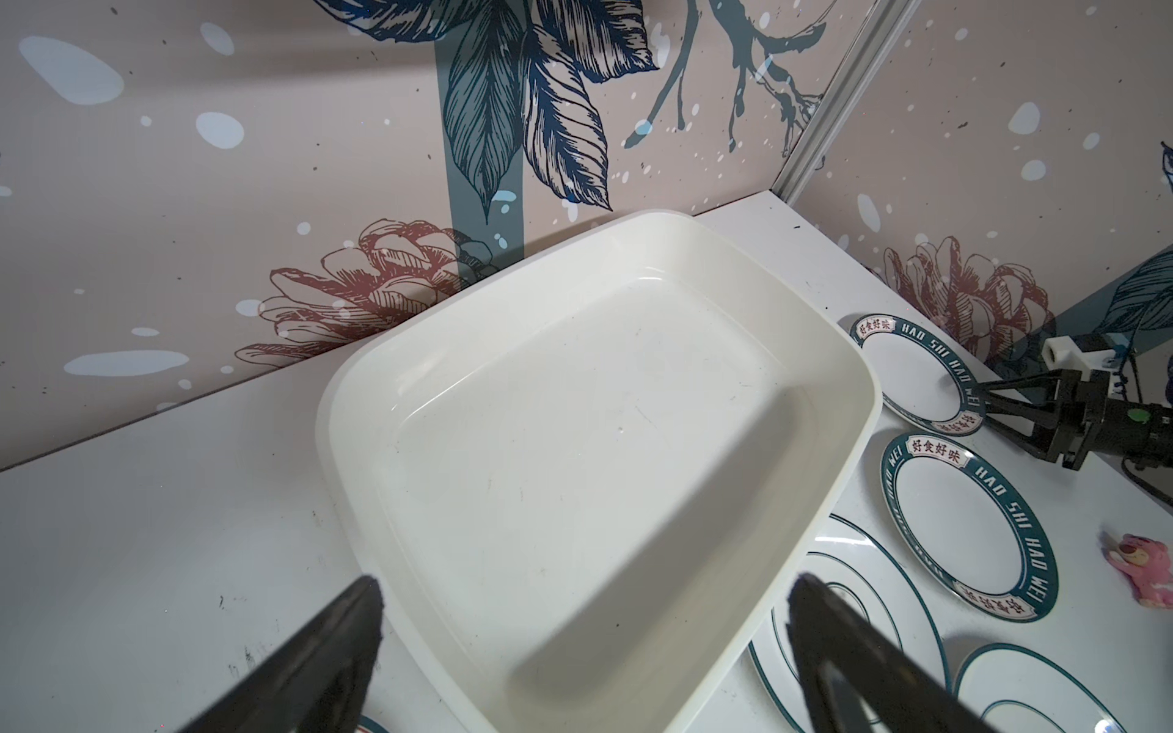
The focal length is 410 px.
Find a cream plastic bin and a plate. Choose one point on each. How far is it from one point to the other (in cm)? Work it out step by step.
Cream plastic bin: pixel (592, 444), depth ~ 40.4 cm
Plate: pixel (967, 523), depth ~ 44.5 cm
Difference in the image plane ~ 41.5 cm
Depth difference = 44.5 - 40.4 = 4.1 cm
Straight-line distance = sqrt(difference in the image plane**2 + depth difference**2) = sqrt(41.5**2 + 4.1**2) = 41.7 cm
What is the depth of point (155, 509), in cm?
31.6
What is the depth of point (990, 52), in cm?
52.6
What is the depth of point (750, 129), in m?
0.630
